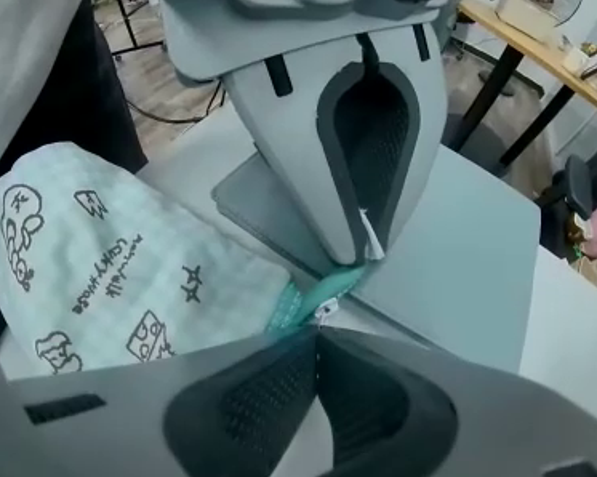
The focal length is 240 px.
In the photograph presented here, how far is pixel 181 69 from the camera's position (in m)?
0.07

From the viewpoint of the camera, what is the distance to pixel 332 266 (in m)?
0.13

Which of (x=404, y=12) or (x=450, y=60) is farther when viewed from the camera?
(x=450, y=60)

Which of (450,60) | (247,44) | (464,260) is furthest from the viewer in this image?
(450,60)

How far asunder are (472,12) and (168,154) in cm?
114.5

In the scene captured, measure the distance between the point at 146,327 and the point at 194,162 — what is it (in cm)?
12.6

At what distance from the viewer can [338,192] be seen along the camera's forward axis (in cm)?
10.8

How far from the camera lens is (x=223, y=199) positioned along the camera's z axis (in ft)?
0.48

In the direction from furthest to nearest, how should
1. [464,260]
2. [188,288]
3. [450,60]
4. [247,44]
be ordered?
[450,60] > [464,260] > [188,288] > [247,44]

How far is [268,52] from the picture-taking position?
7.3 cm

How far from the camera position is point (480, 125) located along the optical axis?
1309mm

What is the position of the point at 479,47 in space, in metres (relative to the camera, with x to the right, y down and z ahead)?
(2.006, -2.101, 1.756)

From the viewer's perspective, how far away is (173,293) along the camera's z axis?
97mm

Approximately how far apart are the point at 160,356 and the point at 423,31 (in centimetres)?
19.1

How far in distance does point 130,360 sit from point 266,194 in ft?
0.37

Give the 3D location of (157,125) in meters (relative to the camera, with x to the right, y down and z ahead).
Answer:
(-0.929, -0.701, 1.361)

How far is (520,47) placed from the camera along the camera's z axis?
1.479 feet

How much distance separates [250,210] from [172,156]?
0.309ft

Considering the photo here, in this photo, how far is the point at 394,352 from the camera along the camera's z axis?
0.06m

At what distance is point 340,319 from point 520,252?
5.34 inches

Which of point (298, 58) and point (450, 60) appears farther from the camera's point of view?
point (450, 60)

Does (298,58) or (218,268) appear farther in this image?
(218,268)

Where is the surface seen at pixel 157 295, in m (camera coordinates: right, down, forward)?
(-0.060, 0.025, 0.097)
